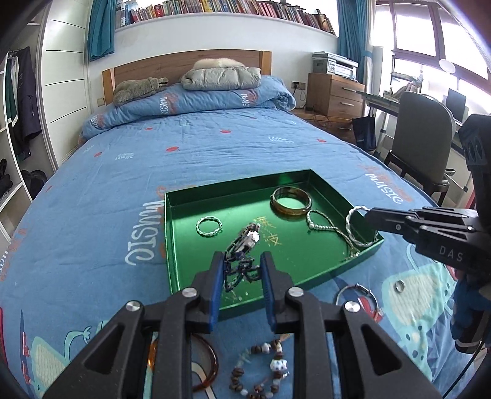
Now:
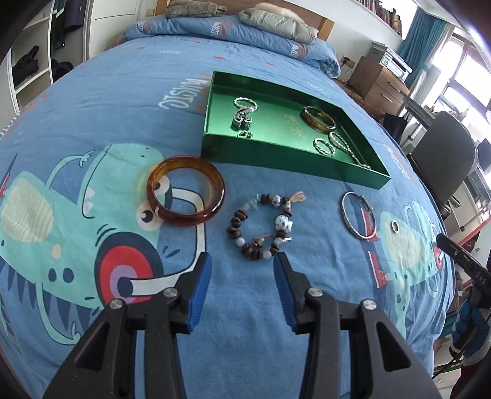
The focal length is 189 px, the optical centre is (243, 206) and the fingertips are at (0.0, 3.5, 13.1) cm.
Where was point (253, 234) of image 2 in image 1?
[253, 382]
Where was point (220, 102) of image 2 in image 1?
[182, 234]
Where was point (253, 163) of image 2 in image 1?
[234, 316]
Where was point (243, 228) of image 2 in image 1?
[243, 380]
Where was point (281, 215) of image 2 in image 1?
[274, 361]
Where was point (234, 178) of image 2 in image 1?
[222, 337]
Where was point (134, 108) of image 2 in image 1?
[106, 269]
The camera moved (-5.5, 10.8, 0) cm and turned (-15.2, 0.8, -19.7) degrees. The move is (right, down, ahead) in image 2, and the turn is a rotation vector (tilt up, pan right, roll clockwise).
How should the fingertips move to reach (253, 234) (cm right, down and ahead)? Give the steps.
Match in image 1: (253, 382)
Lens distortion: too large to triangulate
Depth ≈ 17.2 cm
Right of the camera = (x - centre x) · depth / focal length = (253 - 243) · 17.2 / 189 = 0.9 cm
Down from the camera = (y - centre y) · depth / focal length = (234 - 206) · 17.2 / 189 = 2.5 cm
From the fingertips = (right, down, depth) - fingertips = (0.9, 2.5, 17.2) - (0.0, 3.5, 13.1) = (0.9, -1.0, 4.1) cm
Between the fingers? no
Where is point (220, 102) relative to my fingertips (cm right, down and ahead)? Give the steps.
Match in image 1: (182, 234)
Lens distortion: too large to triangulate
Depth ≈ 27.4 cm
Right of the camera ≈ -3.7 cm
Down from the camera ≈ -17.1 cm
From the fingertips = (right, down, depth) - fingertips = (-3.7, -17.1, 27.4) - (0.0, 3.5, 13.1) = (-3.7, -20.6, 14.3) cm
Between the fingers? no
